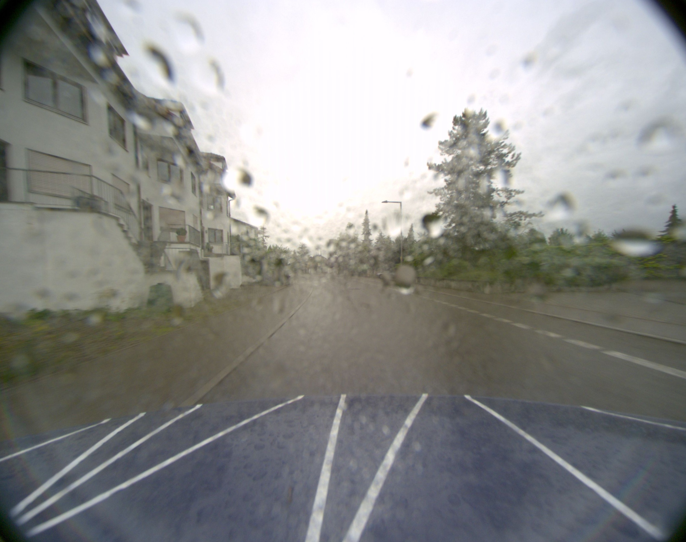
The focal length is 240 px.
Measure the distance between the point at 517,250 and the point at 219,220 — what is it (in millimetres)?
25022

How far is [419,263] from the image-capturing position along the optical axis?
21.7 metres

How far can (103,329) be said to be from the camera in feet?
20.0

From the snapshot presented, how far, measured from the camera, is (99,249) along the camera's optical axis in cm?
690

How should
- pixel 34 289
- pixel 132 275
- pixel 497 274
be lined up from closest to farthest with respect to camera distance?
pixel 34 289, pixel 132 275, pixel 497 274

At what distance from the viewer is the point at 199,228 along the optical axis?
17.8 m

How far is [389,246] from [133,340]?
124ft

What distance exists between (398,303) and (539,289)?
7.03 m

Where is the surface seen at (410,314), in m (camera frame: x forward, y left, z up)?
(8.59, -2.35, -1.46)

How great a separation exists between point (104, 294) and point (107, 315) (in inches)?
23.7

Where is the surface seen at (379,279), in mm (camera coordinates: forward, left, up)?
(33016, -4824, -769)

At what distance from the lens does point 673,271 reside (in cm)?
1573

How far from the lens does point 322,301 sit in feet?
43.5

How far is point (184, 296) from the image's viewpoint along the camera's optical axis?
10.0m

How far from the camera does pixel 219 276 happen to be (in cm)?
1841

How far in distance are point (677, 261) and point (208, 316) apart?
27557mm

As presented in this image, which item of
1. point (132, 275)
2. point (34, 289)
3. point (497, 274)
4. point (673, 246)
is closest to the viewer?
point (34, 289)

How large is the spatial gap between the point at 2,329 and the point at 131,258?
12.0 feet

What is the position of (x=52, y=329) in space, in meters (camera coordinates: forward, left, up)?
(5.70, 6.91, -1.33)

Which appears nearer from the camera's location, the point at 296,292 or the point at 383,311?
the point at 383,311

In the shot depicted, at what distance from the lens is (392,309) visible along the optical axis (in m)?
9.94

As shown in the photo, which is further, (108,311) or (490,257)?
(490,257)

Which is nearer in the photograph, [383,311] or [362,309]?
[383,311]
